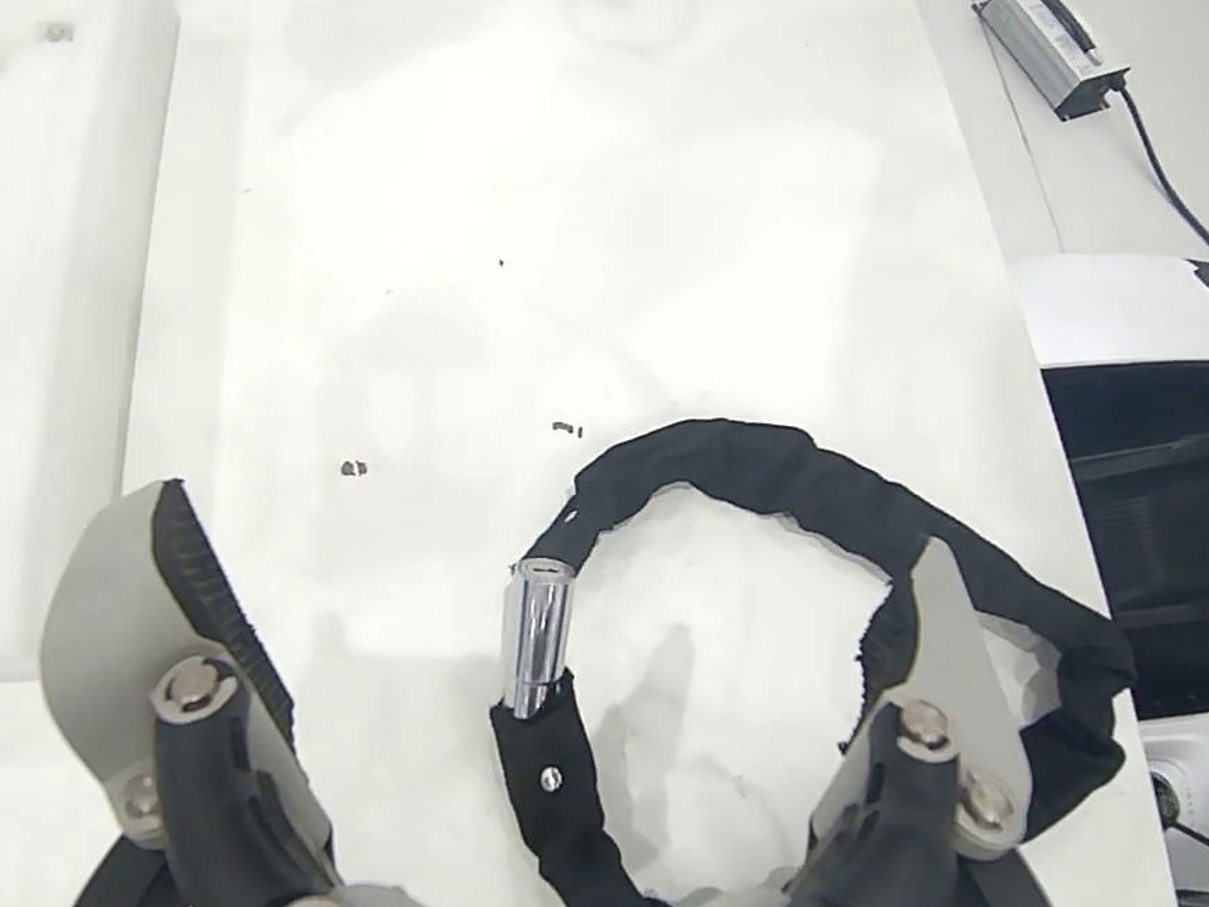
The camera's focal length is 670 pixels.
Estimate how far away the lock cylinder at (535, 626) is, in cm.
20.4
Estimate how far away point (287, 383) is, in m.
0.253
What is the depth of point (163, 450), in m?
0.242
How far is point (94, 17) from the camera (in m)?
0.251
